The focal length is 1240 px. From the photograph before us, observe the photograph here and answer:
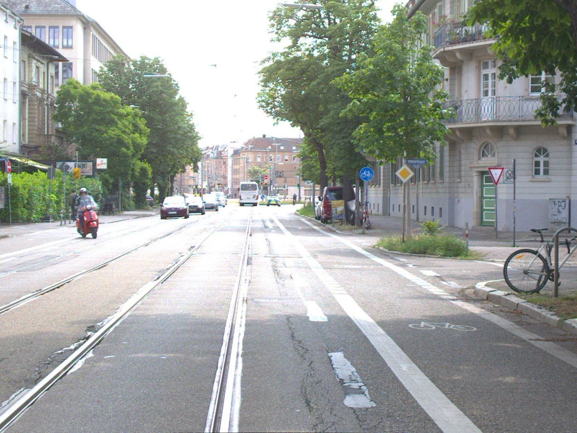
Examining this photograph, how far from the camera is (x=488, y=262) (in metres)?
29.1

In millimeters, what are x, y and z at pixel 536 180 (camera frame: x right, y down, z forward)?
(10058, -1429, 50406)

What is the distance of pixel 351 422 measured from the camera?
327 inches

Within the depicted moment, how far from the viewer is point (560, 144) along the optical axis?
4998 centimetres

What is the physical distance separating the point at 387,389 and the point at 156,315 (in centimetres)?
591

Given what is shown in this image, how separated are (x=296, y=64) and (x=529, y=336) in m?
47.9

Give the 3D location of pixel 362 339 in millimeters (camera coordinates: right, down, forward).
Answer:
(793, 1293, 13163)

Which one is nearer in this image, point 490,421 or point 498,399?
point 490,421

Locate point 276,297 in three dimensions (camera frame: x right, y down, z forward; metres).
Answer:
(-0.18, 1.19, 18.36)

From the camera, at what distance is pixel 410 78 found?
122ft

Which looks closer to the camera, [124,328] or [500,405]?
[500,405]

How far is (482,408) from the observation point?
29.6ft

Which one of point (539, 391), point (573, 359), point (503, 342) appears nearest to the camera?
point (539, 391)

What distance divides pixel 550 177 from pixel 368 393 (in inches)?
1652

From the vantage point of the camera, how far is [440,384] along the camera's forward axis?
33.2 feet

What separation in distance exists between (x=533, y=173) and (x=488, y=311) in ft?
112

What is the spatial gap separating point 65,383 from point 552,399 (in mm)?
3863

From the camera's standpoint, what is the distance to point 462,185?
183 feet

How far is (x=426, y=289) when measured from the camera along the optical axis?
68.6 feet

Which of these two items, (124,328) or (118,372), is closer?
(118,372)

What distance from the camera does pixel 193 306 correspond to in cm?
1681

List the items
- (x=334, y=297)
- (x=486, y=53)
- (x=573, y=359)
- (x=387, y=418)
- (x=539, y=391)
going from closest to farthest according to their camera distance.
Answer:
(x=387, y=418) < (x=539, y=391) < (x=573, y=359) < (x=334, y=297) < (x=486, y=53)

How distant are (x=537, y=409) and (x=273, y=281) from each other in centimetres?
1283
